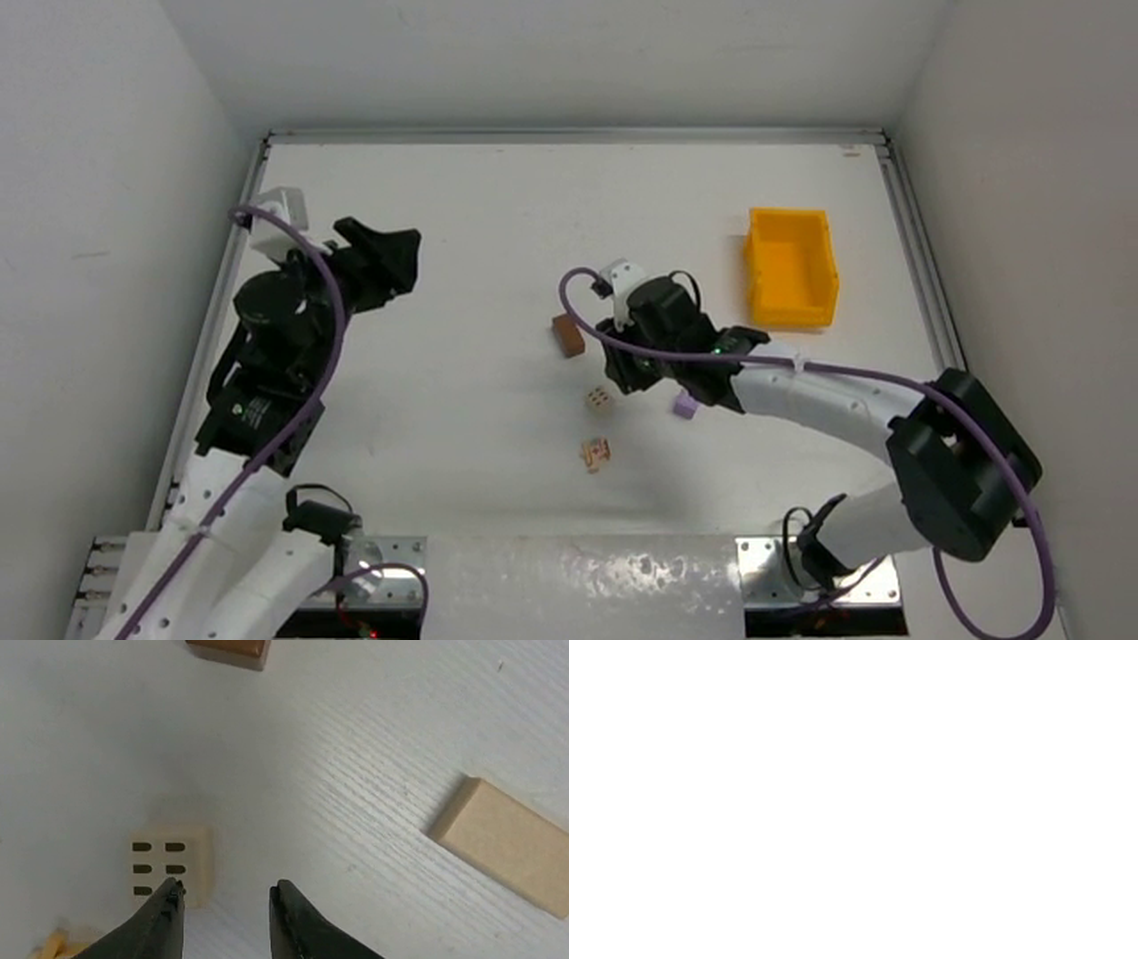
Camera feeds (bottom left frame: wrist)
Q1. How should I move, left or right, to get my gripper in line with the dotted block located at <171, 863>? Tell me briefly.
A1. Left, judging by the image.

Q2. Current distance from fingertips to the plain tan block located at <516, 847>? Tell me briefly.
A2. About 12.1cm straight-line.

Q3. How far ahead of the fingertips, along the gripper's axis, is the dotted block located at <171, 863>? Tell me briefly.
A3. Estimated 3.4cm.

